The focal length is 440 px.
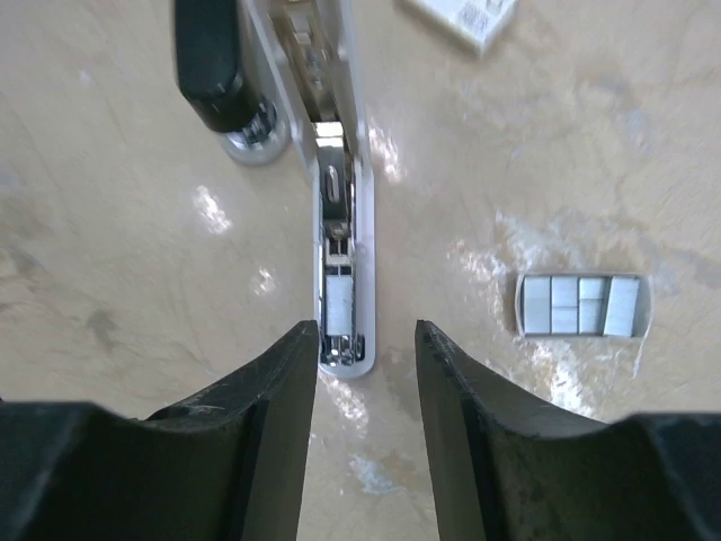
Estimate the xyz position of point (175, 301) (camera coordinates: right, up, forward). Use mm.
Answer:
(-101, -12, 229)

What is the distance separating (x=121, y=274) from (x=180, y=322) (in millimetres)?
42

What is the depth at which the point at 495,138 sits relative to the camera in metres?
0.216

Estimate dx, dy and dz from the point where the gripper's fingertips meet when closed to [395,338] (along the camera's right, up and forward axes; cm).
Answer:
(1.4, -1.2, 6.9)

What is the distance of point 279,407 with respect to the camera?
0.280 feet

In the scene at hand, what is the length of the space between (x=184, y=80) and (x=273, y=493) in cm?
15.3

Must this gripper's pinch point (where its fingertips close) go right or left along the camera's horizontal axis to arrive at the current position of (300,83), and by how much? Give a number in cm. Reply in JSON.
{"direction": "left", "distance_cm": 2.2}

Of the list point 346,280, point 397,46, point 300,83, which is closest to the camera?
point 300,83

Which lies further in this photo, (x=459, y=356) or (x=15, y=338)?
(x=15, y=338)

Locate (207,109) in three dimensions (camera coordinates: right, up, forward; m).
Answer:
(-0.063, 0.065, 0.171)

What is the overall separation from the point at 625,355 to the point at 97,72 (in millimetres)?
306

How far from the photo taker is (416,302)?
8.58 inches

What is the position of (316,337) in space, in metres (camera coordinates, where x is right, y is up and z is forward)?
(-0.017, -0.019, 0.139)

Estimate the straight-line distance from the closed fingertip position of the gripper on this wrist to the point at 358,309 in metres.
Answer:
0.064

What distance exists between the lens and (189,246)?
22.9 cm

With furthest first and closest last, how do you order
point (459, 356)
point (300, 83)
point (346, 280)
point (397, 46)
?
point (397, 46) → point (346, 280) → point (300, 83) → point (459, 356)

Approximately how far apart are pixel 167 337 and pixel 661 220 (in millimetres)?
252

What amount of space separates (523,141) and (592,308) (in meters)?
0.086

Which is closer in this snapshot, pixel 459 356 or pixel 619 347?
pixel 459 356

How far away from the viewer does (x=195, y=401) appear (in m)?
0.080

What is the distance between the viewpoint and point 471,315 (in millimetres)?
215

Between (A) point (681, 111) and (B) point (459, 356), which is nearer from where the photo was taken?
(B) point (459, 356)

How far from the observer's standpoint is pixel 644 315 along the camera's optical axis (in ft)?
0.644

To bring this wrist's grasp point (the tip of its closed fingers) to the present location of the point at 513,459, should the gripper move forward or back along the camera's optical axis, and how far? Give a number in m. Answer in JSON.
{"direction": "back", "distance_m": 0.101}

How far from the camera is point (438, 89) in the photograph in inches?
8.60

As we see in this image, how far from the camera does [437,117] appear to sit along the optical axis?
218 millimetres

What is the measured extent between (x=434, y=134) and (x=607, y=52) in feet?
0.301
